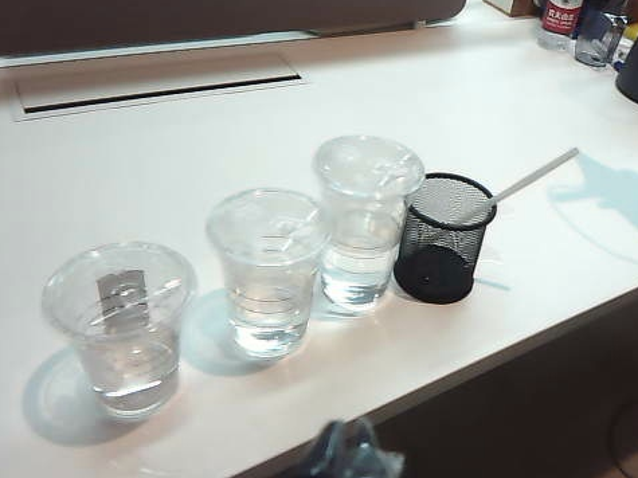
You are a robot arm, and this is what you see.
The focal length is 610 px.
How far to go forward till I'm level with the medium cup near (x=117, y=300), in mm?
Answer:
271mm
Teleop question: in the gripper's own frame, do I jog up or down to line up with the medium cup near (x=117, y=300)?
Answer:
down
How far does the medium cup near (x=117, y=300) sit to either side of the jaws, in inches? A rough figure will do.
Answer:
left: 8in
